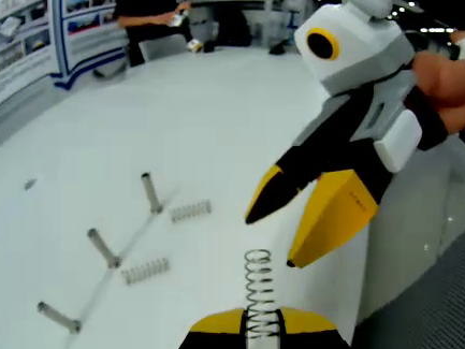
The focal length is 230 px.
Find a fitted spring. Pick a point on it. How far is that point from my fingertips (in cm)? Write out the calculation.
Where the fingertips would meet: pixel (262, 309), depth ≈ 11.6 cm
Fitted spring: pixel (203, 207), depth ≈ 27.3 cm
Ahead = object depth − fingertip depth = 27.3 − 11.6 = 15.7 cm
Right of the fingertips ≈ -6.8 cm
Down from the fingertips ≈ -5.3 cm
Straight-line distance = √(ahead² + right² + down²) = √(15.7² + (-6.8)² + (-5.3)²) = 17.9 cm
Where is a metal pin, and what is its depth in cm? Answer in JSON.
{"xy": [113, 261], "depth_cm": 20.6}
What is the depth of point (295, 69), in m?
0.901
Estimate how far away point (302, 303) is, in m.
0.203
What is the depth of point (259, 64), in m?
0.917
